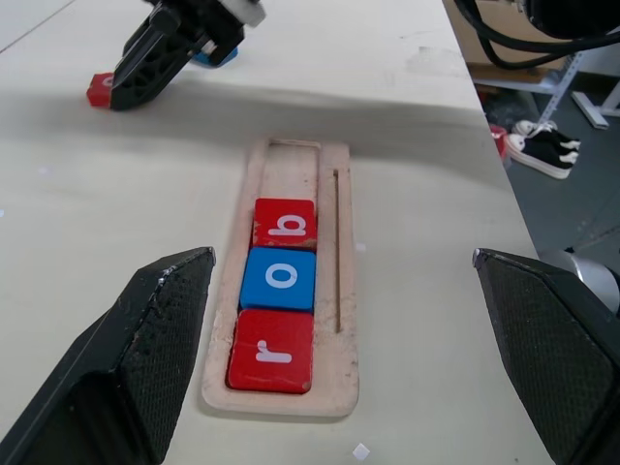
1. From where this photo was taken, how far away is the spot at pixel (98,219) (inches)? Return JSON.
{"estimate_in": 7.8}
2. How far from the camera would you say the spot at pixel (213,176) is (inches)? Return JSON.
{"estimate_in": 8.8}
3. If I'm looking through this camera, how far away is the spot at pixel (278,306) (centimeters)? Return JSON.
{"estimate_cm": 15.9}
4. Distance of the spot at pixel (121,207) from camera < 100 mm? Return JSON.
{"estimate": false}
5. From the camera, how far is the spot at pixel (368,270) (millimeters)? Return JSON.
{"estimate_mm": 185}
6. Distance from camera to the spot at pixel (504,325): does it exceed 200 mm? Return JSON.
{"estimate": false}
